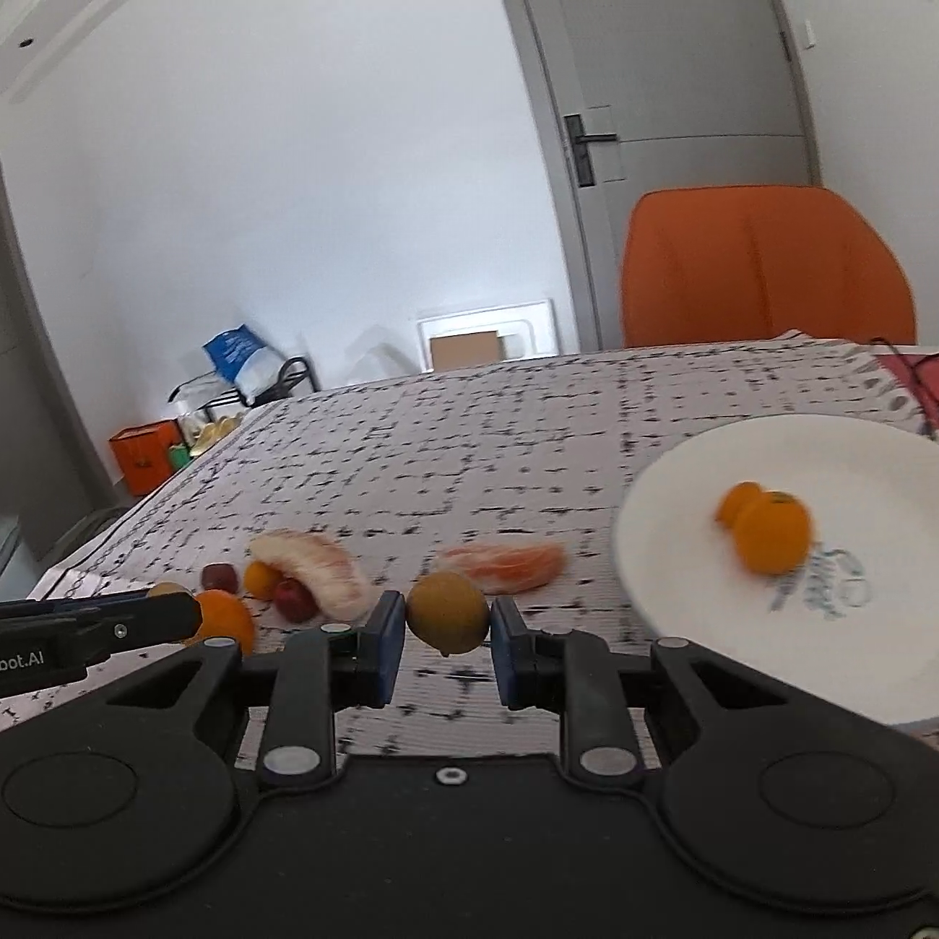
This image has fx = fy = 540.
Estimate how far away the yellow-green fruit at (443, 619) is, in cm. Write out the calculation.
Real size ≈ 1.9 cm
Endpoints: (428, 644), (469, 581)
Size in the image = √((469 − 428)² + (644 − 581)²) = 75 px
Distance from the camera = focal length × real size ÷ size in the image = 540 × 1.9 ÷ 75 = 13.7 cm
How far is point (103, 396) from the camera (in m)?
2.39
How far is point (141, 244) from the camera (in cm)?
190.4
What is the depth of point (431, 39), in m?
1.29
